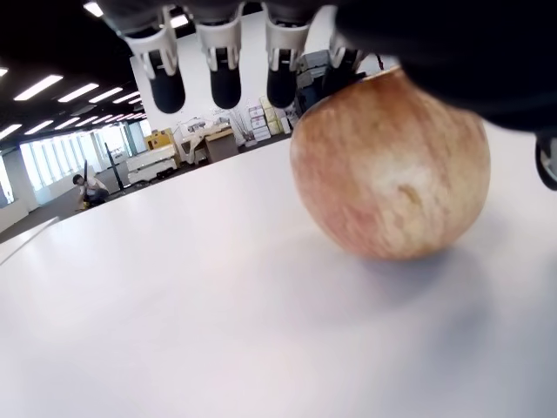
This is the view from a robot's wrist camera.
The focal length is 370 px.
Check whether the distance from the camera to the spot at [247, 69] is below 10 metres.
yes
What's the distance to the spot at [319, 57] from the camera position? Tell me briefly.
4.56 metres from the camera.
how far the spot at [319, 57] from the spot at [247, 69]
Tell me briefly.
Looks like 1.08 metres.
